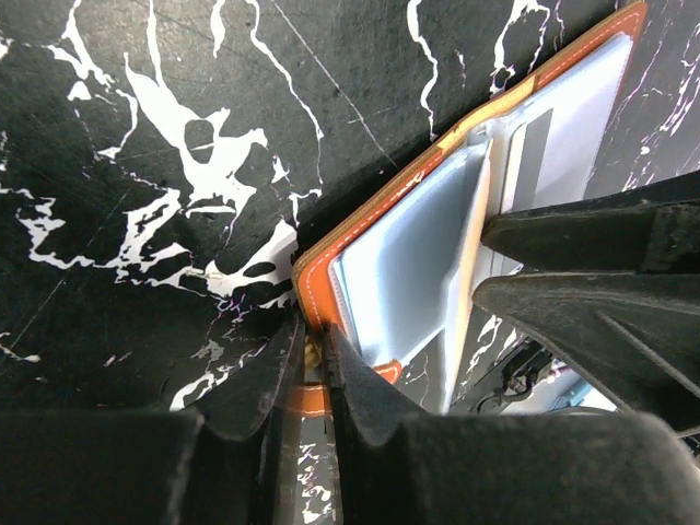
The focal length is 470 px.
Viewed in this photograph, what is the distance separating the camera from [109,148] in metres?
0.08

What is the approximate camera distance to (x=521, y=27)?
0.14 m

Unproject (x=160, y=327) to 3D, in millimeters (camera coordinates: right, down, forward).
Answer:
(-47, 16, 114)

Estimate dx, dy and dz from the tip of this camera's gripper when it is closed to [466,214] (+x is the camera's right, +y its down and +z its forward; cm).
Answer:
(5.2, -3.5, 1.6)

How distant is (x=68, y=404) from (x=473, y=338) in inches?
8.73

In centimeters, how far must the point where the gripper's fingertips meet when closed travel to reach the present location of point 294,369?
2.8

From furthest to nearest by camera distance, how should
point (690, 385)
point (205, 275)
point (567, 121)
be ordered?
point (567, 121), point (690, 385), point (205, 275)

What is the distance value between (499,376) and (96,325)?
0.35 metres

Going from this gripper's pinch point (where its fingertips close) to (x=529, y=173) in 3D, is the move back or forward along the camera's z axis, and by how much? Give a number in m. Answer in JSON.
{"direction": "forward", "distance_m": 0.028}

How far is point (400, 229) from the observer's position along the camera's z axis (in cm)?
14.1

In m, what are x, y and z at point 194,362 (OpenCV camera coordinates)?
(-0.044, 0.028, 0.130)

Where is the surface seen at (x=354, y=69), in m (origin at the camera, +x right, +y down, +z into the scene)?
(0.001, -0.044, 0.108)

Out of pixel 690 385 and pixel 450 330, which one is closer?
pixel 690 385

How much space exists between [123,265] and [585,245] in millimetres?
158

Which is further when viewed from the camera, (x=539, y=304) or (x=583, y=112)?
(x=583, y=112)

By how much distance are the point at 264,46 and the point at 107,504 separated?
0.276 ft

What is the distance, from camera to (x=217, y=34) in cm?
8.3

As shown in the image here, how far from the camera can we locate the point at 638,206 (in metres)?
0.16

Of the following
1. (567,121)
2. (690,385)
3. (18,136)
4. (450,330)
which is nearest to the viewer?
(18,136)

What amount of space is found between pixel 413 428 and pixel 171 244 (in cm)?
8.0

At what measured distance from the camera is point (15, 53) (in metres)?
0.07

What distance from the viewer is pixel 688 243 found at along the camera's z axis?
169mm

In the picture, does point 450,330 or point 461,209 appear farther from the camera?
point 450,330

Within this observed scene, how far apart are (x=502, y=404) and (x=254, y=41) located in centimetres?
42.4

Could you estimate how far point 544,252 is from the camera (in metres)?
0.19

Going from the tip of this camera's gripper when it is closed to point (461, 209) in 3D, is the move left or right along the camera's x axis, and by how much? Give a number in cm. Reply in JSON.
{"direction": "right", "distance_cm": 4.9}

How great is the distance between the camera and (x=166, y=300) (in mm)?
111
